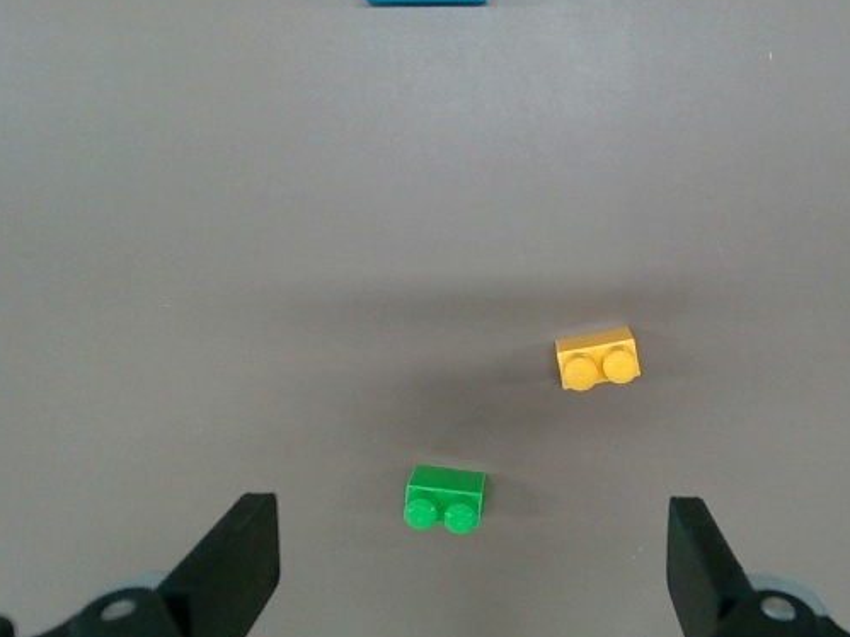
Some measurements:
Scanning the photo bottom row first and moving up, which gets encountered earlier, the yellow block located at (598, 356) or the green brick located at (442, 493)?
[a] the green brick
[b] the yellow block
[a] the green brick
If I flick the yellow block located at (598, 356) sideways toward whichever left-or-right border of the image is closest, does it go left or right?
[a] left
[b] right
[b] right
If the robot was trying to centre the yellow block located at (598, 356), did its aim overshoot to the right?
[a] no
[b] yes
[a] no
